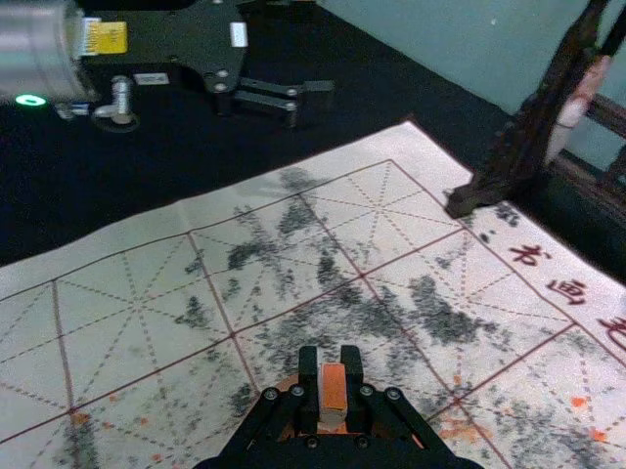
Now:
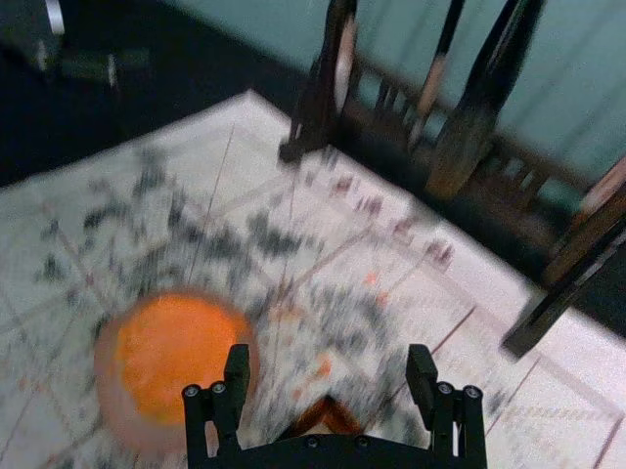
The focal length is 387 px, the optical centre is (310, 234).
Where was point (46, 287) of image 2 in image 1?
[187, 334]
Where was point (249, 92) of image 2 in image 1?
[408, 121]
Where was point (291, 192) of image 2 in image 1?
[463, 257]
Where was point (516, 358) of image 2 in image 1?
out of view
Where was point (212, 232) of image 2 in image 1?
[369, 296]
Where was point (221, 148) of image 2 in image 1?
[377, 186]
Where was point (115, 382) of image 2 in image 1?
out of view
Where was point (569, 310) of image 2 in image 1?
out of view
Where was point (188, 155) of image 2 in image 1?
[340, 192]
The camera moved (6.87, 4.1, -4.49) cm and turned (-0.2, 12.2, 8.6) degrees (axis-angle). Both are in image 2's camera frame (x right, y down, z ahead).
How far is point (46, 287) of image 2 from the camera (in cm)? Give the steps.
Match in image 1: (187, 334)
Lens distortion: small
With the camera's turn undone = (187, 334) rotated by (0.2, -12.2, -8.6) degrees = (107, 367)
Disparity in y = 367 - 287 = 80 px
Pixels from centre = 367 - 234 = 133 px
Depth = (focal length * move down - pixels from centre * move ahead) / disparity = (387 * 4.1 - 133 * (-4.49)) / 80 = (1586.7 - (-597.17)) / 80 = 2183.87 / 80 = 27.3 cm
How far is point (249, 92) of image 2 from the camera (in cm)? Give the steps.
Match in image 1: (408, 121)
Lens distortion: small
With the camera's turn undone = (408, 121) rotated by (0.2, -12.2, -8.6) degrees = (306, 115)
Disparity in x = 306 - 249 = 57 px
Pixels from centre = 306 - 310 = -4 px
Depth = (focal length * move right - pixels from centre * move ahead) / disparity = (387 * 6.87 - (-4) * (-4.49)) / 57 = (2658.69 - 17.96) / 57 = 2640.73 / 57 = 46.3 cm
